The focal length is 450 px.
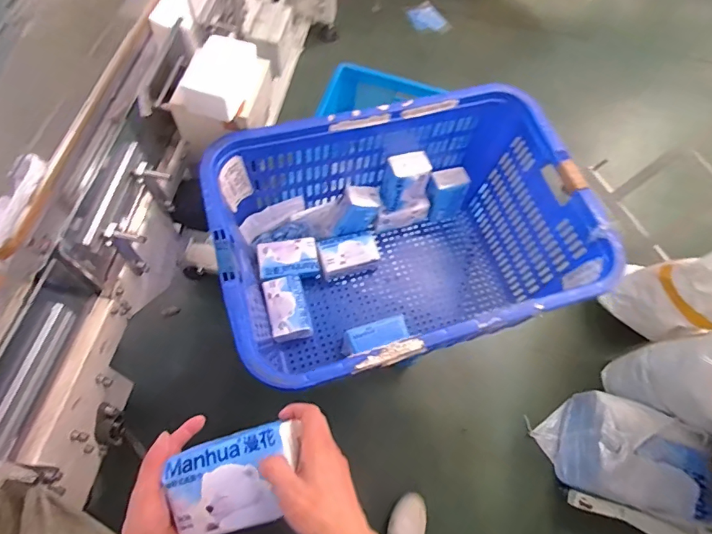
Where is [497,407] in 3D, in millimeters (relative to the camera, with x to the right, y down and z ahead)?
(454, 450, 1456)

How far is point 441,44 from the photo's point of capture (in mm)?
2443

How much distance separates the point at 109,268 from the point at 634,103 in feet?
8.017

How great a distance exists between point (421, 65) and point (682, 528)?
2264 mm

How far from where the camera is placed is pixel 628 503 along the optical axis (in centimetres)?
127.7

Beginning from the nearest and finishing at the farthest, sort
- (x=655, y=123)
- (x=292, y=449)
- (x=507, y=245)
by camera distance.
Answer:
(x=292, y=449)
(x=507, y=245)
(x=655, y=123)

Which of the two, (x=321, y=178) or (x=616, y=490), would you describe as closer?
(x=321, y=178)

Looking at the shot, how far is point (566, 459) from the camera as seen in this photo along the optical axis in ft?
4.646

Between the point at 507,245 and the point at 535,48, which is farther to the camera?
the point at 535,48

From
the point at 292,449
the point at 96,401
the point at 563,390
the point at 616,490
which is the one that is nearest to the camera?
the point at 292,449

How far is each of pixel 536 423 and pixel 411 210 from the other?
2.889ft

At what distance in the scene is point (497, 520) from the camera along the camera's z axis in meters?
1.336

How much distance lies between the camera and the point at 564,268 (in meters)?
0.965

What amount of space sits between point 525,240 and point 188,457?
34.07 inches

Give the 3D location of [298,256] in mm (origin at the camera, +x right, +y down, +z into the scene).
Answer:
(-138, -24, 1084)

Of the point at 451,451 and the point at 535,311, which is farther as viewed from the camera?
the point at 451,451

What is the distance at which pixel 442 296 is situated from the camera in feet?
3.777

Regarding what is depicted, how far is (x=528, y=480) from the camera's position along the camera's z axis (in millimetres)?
1399

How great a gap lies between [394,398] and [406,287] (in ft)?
1.583

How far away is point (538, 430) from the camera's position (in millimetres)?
1522

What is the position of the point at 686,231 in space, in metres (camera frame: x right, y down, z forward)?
(1.218, -0.129, 1.673)

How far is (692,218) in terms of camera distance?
1.661 meters

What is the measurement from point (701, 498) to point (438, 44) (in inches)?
88.68
